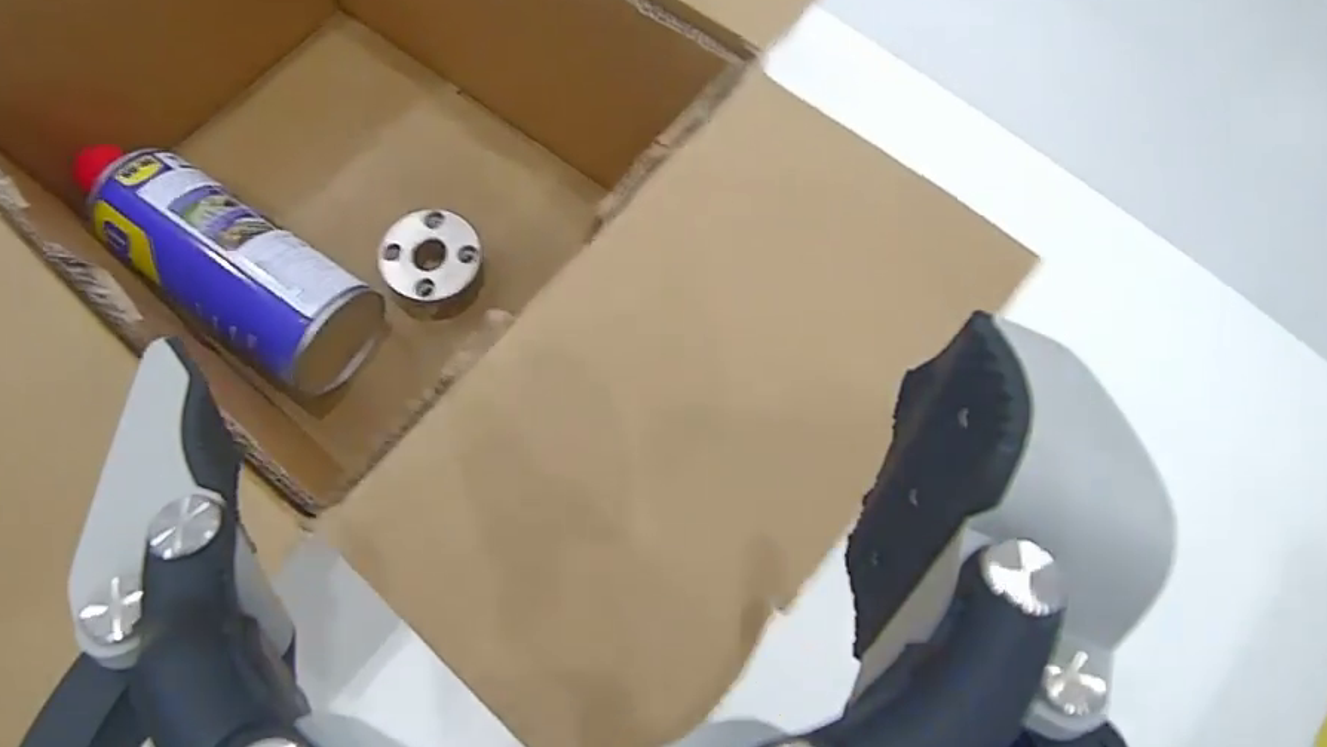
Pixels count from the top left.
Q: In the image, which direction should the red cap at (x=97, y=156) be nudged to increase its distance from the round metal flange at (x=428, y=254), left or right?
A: Left
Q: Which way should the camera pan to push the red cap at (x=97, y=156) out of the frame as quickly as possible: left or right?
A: Right
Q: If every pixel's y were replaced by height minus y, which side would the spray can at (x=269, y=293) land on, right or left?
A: Left
